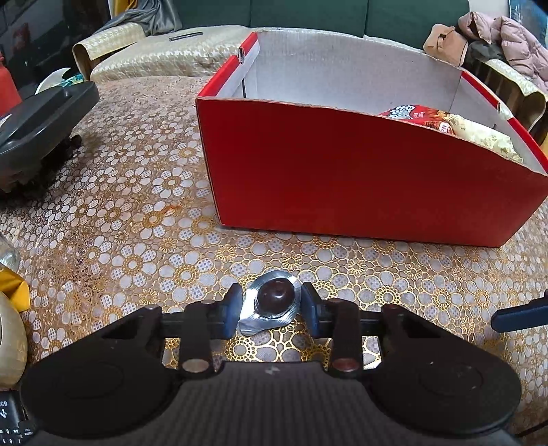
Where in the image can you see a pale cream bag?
[486, 136]

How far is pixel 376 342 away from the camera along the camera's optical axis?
145 millimetres

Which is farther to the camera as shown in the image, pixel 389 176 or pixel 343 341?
pixel 389 176

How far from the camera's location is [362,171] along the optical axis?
0.13 m

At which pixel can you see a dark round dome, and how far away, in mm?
(275, 297), 147 mm

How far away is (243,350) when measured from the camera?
14.6 cm

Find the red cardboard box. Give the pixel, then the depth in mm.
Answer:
(360, 178), 138 mm

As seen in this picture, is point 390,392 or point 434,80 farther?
point 434,80

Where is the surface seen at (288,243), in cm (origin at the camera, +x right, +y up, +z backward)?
(1.3, -1.1, -19.3)

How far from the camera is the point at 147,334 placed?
0.236 ft

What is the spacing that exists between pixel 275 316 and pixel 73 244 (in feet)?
0.65

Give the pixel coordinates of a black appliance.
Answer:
(37, 126)

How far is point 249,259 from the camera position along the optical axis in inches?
7.27

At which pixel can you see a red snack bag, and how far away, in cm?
[415,114], 19.5 cm

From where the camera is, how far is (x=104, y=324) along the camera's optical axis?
15.0cm

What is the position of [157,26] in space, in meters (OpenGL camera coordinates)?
(-0.671, 1.187, -1.049)

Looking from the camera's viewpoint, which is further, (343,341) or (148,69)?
(148,69)

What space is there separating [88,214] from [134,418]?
0.24 meters

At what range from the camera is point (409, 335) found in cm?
7.6

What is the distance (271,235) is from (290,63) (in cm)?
21.5

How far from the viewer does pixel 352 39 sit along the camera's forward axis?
0.750 feet

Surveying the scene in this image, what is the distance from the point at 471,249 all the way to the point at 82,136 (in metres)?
0.53
